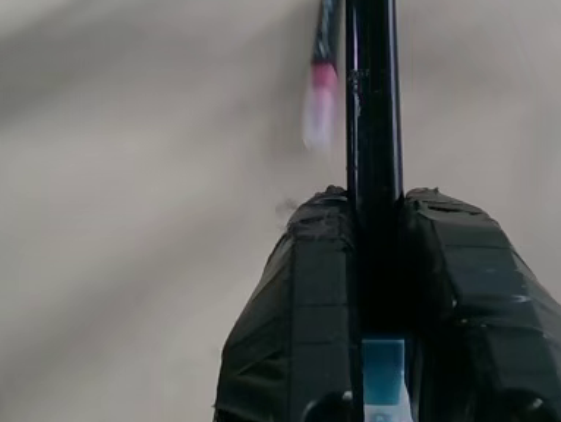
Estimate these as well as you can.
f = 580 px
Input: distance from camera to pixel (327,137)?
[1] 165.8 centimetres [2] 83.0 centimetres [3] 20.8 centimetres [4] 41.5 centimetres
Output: [3] 20.8 centimetres
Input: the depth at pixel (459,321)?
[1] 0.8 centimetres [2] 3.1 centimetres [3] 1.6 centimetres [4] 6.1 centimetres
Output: [4] 6.1 centimetres
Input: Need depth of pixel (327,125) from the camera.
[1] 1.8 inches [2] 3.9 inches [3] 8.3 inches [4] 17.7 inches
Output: [3] 8.3 inches
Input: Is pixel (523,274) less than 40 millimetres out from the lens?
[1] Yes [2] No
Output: [2] No
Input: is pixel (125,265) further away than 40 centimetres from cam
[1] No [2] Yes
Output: [1] No
